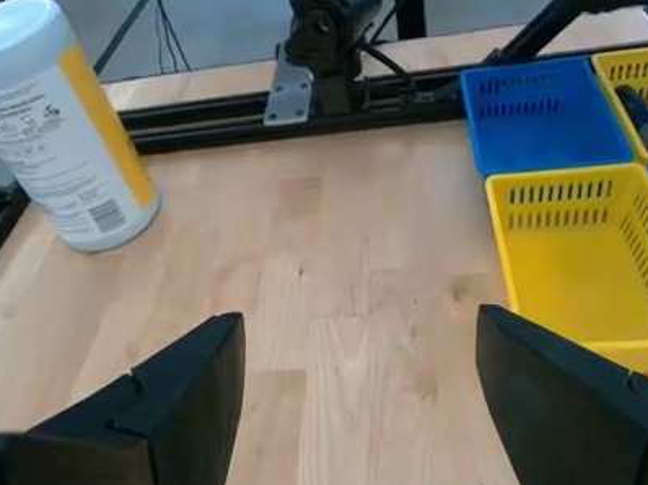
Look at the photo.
Which answer, right or left, is the true side of the gripper where the white-and-yellow canister located at (x=5, y=57) sits in the camera view?
Answer:
Left.
If this photo were flipped top-to-bottom, on which side would the white-and-yellow canister located at (x=5, y=57) appear, left or right?
Answer:
Left.
Should a planner that only sees the right half of the picture be able to grasp the yellow basket located at (x=599, y=269)?
Answer:
Yes.
